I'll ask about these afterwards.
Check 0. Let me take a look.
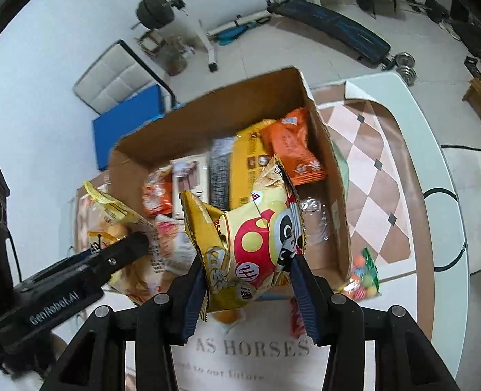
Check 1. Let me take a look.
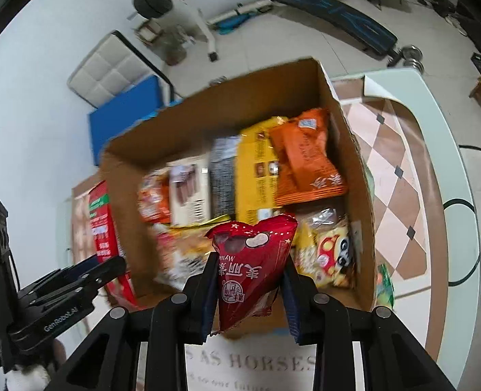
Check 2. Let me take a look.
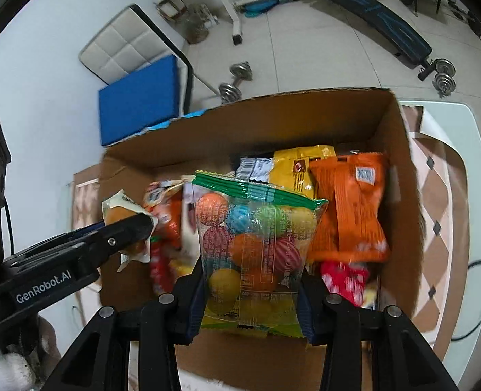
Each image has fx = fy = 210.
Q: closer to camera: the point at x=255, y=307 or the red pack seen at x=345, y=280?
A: point at x=255, y=307
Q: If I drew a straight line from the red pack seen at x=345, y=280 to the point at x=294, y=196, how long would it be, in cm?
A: 13.5
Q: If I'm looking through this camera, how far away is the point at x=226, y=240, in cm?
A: 9.5
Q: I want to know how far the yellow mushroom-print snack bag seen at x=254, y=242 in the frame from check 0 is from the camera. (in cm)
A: 10.4
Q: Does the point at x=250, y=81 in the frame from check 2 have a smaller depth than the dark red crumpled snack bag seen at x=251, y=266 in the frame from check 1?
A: no
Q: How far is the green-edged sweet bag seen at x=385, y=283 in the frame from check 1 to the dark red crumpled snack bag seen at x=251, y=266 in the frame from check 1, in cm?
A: 22.4
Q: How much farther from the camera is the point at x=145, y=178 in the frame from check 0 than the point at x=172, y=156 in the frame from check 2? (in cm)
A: 11.7
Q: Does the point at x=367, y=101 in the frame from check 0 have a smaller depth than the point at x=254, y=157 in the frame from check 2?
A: no
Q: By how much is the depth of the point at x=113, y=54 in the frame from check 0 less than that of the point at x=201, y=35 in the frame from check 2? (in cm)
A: 76.0
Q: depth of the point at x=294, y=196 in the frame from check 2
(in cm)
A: 9.4
